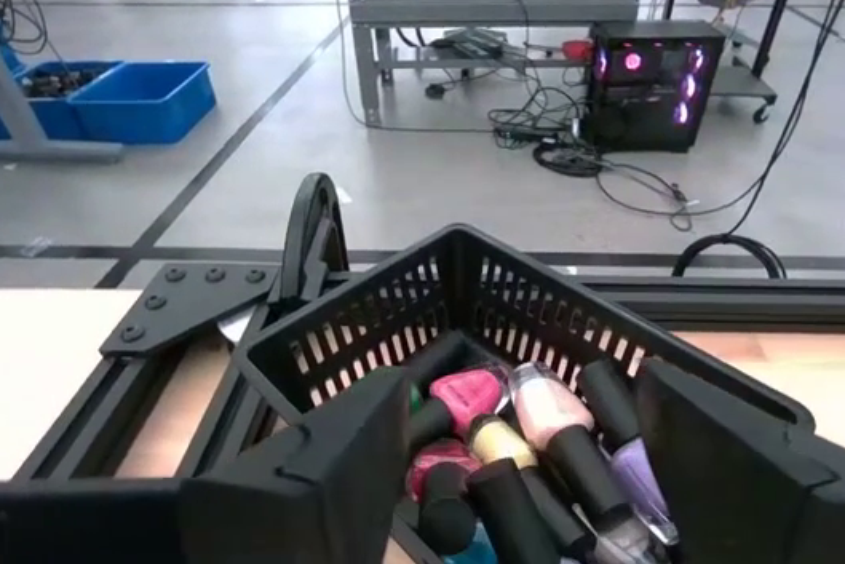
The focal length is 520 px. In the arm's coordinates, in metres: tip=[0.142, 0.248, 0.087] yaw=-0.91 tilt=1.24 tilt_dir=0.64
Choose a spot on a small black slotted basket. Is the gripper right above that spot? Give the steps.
Small black slotted basket: at (486, 296)
Spot straight below the gripper: (498, 522)
Gap right in the image: about -0.002 m
Gap up in the image: about 0.104 m
Image right, in the arm's axes = (cos(yaw), sin(yaw)) = (cos(-0.91), sin(-0.91)) = (0.614, -0.790)
Image up, in the arm's axes = (-sin(yaw), cos(yaw)) = (0.790, 0.614)
Move = gap right * image right + gap up * image up = -0.002 * (0.614, -0.790) + 0.104 * (0.790, 0.614) = (0.081, 0.065) m
New position = tip + move = (0.142, 0.248) + (0.081, 0.065) = (0.223, 0.313) m
Length of the move = sqrt(0.081^2 + 0.065^2) = 0.104 m
Lined up (within 0.02 m)? 0.104 >= 0.02, so no
